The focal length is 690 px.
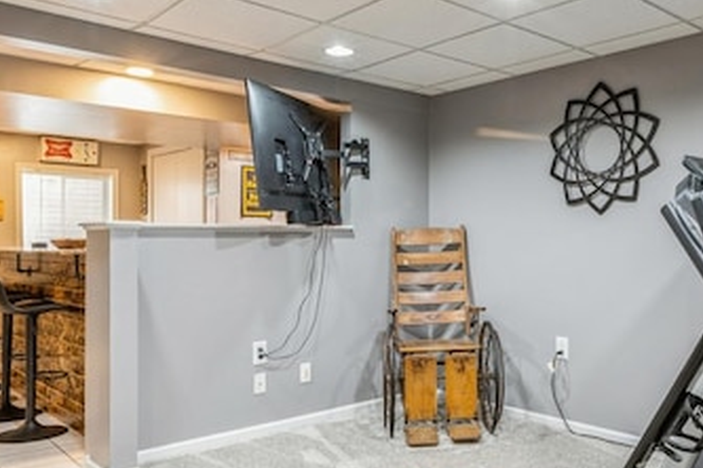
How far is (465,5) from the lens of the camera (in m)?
3.17

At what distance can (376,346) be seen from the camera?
15.5 feet

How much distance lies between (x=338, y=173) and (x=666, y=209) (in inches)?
130

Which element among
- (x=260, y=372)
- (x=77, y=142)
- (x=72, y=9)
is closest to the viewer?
(x=72, y=9)

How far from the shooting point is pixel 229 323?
404 cm

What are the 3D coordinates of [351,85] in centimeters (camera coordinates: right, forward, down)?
(2, 469, -96)

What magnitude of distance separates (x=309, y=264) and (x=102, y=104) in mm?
1506

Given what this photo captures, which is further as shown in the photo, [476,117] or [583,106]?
[476,117]

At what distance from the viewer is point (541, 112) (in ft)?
14.1

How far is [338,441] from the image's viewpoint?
397 cm

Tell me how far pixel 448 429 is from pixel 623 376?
3.48 feet

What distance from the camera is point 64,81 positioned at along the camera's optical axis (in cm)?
416

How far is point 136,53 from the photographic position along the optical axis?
3.85m

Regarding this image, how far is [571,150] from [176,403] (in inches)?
106

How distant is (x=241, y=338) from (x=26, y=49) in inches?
70.7

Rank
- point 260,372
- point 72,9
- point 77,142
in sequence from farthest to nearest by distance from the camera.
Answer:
point 77,142 > point 260,372 > point 72,9

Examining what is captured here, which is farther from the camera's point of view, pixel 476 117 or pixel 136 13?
pixel 476 117

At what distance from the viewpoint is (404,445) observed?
3832 millimetres

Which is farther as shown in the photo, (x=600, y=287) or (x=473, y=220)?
(x=473, y=220)

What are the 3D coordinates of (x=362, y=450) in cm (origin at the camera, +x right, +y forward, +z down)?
(6, 380, 122)

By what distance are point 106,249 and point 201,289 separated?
2.10 ft

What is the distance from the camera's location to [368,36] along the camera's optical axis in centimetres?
371

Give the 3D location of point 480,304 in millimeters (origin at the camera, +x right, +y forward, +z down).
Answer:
(890, 4654, 487)
